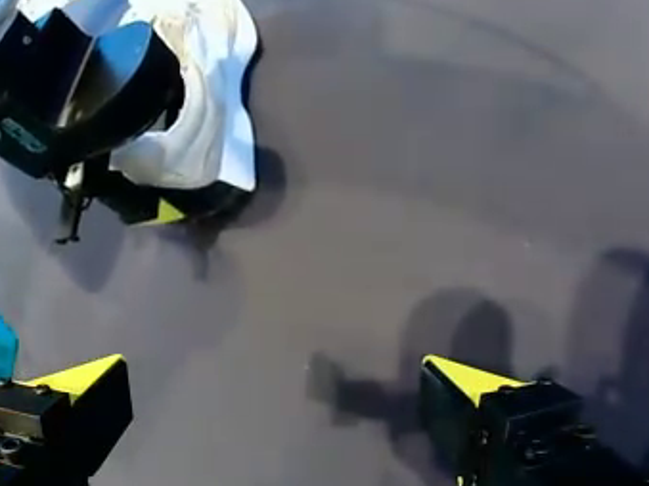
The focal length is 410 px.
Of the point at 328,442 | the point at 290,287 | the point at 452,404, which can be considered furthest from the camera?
the point at 290,287

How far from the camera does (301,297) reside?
29.3cm

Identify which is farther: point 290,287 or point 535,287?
point 290,287

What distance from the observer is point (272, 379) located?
0.285m

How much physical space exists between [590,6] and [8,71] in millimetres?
424

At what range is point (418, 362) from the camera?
0.253 metres

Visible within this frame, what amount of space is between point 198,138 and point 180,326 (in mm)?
158

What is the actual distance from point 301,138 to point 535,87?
0.642 feet

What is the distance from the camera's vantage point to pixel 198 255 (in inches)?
13.21

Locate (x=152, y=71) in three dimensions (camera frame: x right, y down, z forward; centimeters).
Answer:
(-7.8, -7.8, 16.1)

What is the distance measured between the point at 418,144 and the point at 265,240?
0.139 metres

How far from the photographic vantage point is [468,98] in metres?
0.282

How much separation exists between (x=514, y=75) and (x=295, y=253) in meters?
0.221

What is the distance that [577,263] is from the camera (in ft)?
0.752

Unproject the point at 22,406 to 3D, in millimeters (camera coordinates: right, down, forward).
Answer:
(-59, 35, 60)

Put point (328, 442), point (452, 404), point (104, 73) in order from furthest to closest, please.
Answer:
point (328, 442), point (104, 73), point (452, 404)

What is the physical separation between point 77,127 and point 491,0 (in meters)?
0.339

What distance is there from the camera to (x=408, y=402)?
0.248m

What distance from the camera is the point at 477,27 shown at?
291mm

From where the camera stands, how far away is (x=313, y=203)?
30.8 cm

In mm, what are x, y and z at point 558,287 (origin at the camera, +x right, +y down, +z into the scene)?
(152, 31, 231)

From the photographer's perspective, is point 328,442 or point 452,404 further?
point 328,442

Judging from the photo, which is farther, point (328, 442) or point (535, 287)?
point (328, 442)
